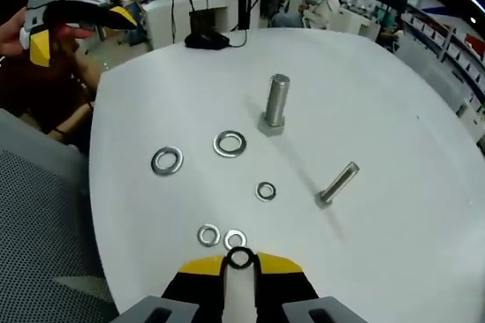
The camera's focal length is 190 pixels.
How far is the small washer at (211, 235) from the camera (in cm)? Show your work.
Physical span: about 2.0 cm
Edge pixels: (197, 235), (220, 235)
Span in pixels = 220 - 197 = 23 px
Distance = focal length * physical span / span in pixels = 190 * 2.0 / 23 = 16.5 cm
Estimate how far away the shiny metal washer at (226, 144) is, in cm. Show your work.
Physical span: about 3.4 cm
Edge pixels: (214, 144), (246, 144)
Span in pixels = 246 - 214 = 32 px
Distance = focal length * physical span / span in pixels = 190 * 3.4 / 32 = 20.2 cm
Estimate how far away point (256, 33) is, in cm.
40.9
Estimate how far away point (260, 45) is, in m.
0.36
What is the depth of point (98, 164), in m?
0.20
